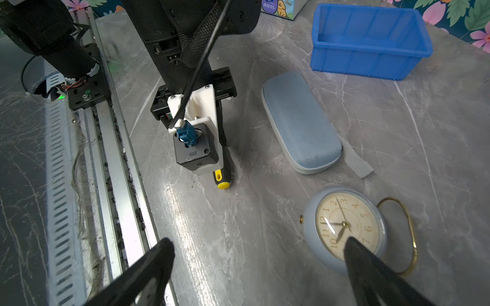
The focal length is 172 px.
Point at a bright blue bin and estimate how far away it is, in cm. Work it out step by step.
Position in the image: (371, 60)
Edges: (312, 38), (432, 46)
Apparent size = √((432 − 312)² + (46 − 38)²) = 120 px
Actual size ≈ 20.3 cm
Distance = focal length × actual size ÷ apparent size = 172 × 20.3 ÷ 120 = 29.1 cm
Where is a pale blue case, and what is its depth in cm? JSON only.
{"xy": [299, 122], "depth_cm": 26.0}
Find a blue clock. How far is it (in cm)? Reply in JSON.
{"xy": [345, 225], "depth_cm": 18.2}
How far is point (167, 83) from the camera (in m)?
0.182
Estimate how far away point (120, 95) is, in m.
0.357
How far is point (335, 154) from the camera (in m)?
0.239
